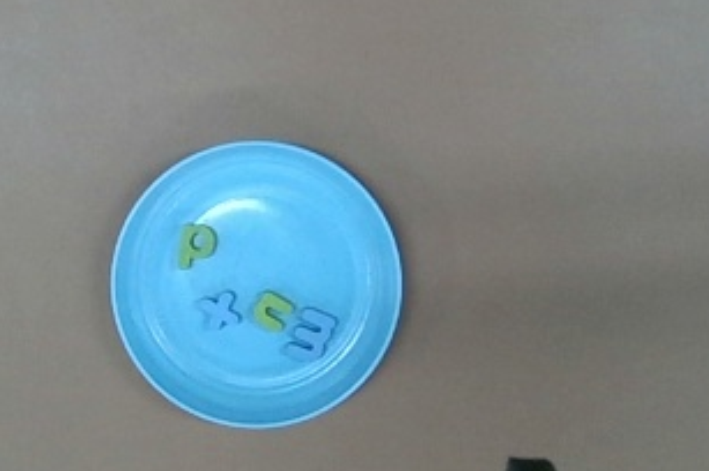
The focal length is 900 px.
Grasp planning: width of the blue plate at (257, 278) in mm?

199

